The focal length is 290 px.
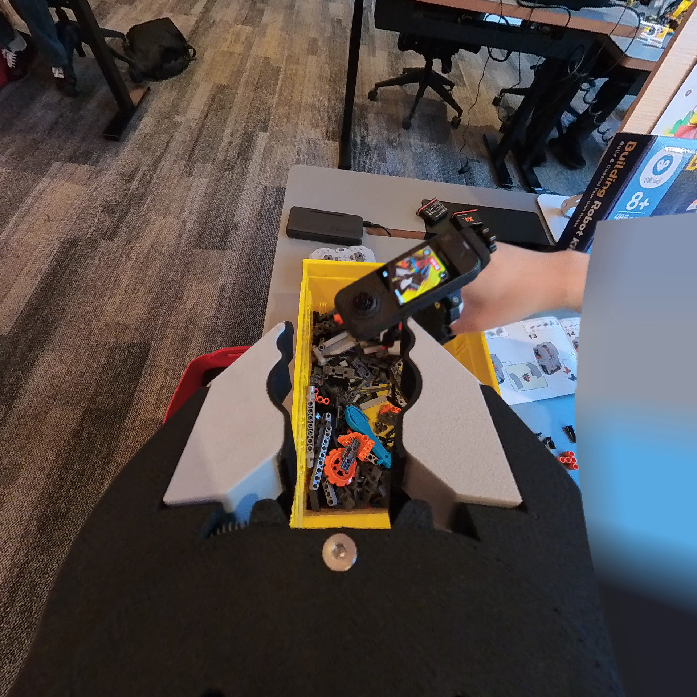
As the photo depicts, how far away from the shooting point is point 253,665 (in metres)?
0.039

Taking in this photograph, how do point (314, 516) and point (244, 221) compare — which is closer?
point (314, 516)

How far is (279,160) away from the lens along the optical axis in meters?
1.725

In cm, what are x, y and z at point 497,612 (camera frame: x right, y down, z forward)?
(2.2, 3.9, 4.3)

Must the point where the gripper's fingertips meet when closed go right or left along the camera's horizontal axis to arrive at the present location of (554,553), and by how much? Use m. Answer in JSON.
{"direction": "right", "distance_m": 0.038}

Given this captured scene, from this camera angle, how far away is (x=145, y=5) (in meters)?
2.393

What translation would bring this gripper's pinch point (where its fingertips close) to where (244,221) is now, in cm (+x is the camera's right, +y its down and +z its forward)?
(-52.3, -62.3, 132.0)

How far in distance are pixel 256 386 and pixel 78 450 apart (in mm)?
1233

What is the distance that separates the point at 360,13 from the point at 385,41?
1.811 meters

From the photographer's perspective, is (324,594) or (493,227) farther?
(493,227)

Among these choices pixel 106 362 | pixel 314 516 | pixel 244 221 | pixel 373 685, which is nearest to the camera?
pixel 373 685

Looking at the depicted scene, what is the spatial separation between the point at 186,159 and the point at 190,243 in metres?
0.634

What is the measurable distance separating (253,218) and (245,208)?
0.270 feet

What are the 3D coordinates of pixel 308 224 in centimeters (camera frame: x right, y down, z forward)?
(-6.9, -21.1, 49.8)

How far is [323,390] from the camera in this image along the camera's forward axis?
375mm

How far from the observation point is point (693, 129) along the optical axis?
1.346ft

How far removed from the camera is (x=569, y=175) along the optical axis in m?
2.021

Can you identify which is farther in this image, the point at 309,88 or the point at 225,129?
the point at 309,88

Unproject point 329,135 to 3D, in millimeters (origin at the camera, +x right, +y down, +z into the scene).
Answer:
(-126, -1375, 1892)

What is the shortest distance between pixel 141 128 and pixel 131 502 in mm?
2394

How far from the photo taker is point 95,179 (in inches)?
58.17

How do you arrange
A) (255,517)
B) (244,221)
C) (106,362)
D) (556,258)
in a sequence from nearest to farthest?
1. (255,517)
2. (556,258)
3. (106,362)
4. (244,221)

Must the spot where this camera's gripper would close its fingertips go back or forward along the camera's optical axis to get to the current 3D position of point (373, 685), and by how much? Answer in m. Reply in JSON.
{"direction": "back", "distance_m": 0.115}

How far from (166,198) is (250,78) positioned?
52.61 inches

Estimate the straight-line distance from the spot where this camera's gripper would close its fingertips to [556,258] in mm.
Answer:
214

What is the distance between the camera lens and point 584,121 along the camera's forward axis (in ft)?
6.093

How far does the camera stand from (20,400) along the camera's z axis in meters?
0.987
